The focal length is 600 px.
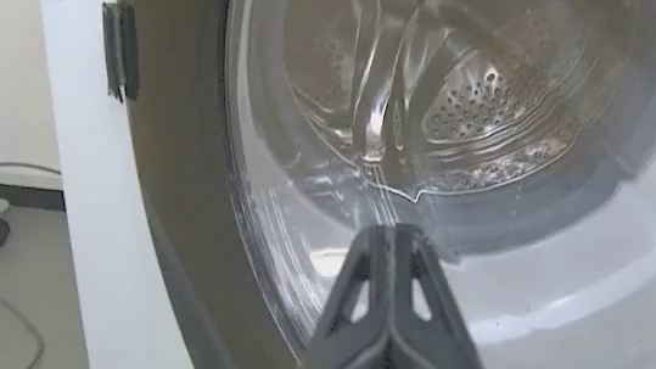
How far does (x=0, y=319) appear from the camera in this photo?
0.868 metres

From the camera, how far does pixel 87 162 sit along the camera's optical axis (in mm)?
479

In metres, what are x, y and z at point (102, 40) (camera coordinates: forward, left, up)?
(0.434, 0.155, 0.099)

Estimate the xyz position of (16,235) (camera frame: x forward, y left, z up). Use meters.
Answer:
(1.057, 0.522, -0.087)

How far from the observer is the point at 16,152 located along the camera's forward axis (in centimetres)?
107.6

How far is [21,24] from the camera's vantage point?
3.194ft

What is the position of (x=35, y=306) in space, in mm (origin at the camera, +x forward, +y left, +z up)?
(898, 419, -176)

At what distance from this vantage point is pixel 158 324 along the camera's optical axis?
1.793 ft

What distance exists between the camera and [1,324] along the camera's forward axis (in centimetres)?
86.3

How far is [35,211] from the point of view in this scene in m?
1.131

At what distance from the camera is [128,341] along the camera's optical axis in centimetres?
55.9

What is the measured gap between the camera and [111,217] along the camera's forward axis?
50.0 cm
